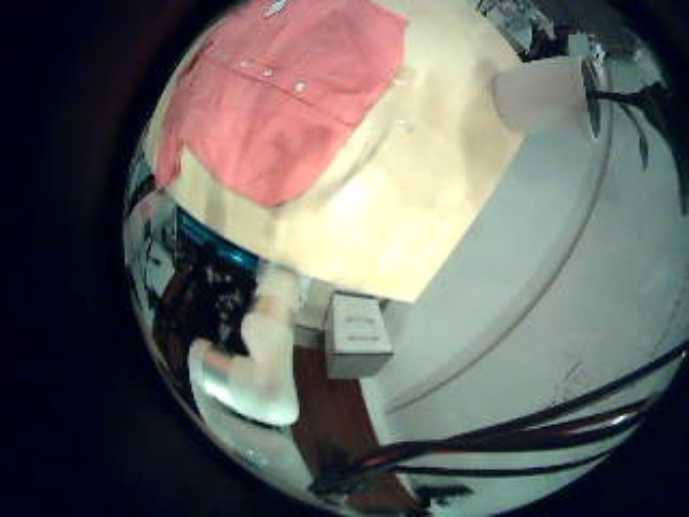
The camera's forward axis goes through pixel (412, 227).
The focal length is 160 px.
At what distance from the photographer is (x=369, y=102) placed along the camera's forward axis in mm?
217

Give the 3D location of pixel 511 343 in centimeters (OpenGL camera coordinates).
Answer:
(42.3, -50.1, -53.1)

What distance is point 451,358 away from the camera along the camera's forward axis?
27.57 inches

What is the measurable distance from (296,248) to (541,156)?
3.707ft

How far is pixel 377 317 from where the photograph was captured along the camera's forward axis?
111.9 centimetres

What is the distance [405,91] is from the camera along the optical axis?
22.9cm

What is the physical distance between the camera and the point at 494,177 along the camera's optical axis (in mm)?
377

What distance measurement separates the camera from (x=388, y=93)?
222mm

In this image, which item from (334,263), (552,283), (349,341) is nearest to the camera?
(334,263)

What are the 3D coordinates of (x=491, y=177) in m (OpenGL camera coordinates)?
(0.199, 0.126, -0.374)

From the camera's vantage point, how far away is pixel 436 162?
1.003 feet

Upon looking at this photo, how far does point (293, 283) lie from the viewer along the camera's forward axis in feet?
0.884

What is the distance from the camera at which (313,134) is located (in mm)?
208

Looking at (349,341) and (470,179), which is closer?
(470,179)

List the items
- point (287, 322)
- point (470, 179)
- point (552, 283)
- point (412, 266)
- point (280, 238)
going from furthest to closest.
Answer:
point (552, 283), point (412, 266), point (470, 179), point (280, 238), point (287, 322)

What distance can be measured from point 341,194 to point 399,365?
1.223 meters

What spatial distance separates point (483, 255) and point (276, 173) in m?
0.886

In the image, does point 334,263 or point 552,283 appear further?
point 552,283

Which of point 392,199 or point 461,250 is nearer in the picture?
point 392,199

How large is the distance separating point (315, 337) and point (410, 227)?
5.266 feet

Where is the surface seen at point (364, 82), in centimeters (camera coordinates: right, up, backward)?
(-7.8, 23.2, -19.6)

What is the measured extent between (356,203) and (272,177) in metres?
0.155

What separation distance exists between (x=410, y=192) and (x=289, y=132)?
240 millimetres
